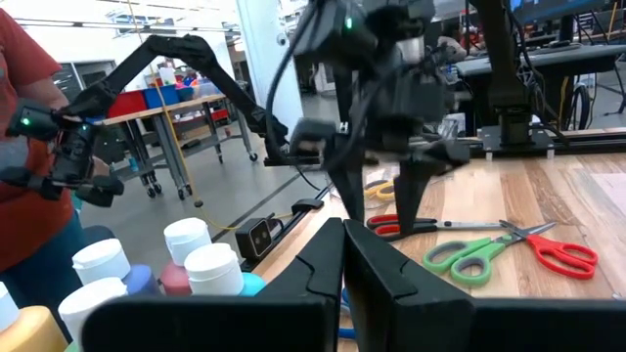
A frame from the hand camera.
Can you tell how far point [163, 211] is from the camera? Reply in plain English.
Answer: Point [163, 211] sits about 2.796 m away.
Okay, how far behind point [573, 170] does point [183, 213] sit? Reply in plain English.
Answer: 2.128 m behind.
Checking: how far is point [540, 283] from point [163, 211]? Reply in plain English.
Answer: Around 2.919 m, point to point.
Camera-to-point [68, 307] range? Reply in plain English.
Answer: Point [68, 307] sits about 0.188 m away.
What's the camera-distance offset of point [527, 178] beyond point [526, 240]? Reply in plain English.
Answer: 0.168 m.
